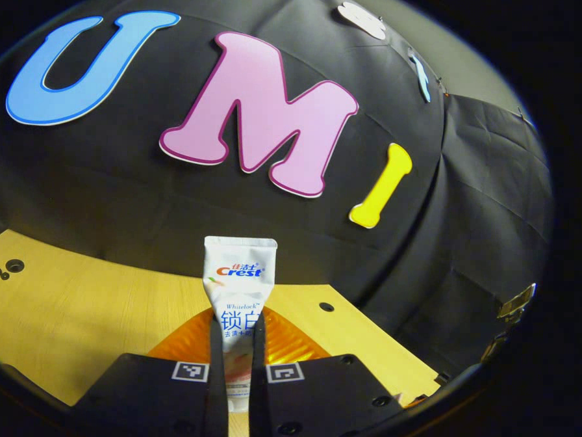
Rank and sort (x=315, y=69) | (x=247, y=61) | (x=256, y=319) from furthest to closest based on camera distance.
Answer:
1. (x=315, y=69)
2. (x=247, y=61)
3. (x=256, y=319)

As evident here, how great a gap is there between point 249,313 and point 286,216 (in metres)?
0.36

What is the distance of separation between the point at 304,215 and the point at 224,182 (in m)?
0.21

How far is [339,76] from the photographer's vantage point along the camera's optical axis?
35.1 cm

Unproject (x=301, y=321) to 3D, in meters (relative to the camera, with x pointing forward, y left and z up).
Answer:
(0.472, -0.040, -0.294)

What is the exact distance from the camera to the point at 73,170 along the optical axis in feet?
0.65

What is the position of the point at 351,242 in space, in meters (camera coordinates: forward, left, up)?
(0.639, -0.195, -0.085)

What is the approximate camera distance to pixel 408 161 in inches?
22.66

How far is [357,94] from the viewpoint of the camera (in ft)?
1.28

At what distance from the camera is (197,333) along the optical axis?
0.09 m

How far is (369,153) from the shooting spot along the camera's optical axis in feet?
1.60

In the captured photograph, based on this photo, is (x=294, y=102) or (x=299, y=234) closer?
(x=294, y=102)

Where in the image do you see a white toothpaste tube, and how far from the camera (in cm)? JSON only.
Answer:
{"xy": [238, 285], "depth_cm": 11.9}

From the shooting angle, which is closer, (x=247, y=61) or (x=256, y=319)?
(x=256, y=319)

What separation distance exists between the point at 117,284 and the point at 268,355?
1.366 ft

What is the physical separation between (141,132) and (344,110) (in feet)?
1.33

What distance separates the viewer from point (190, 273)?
45.0 cm

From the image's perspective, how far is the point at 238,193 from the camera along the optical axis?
38.4 cm
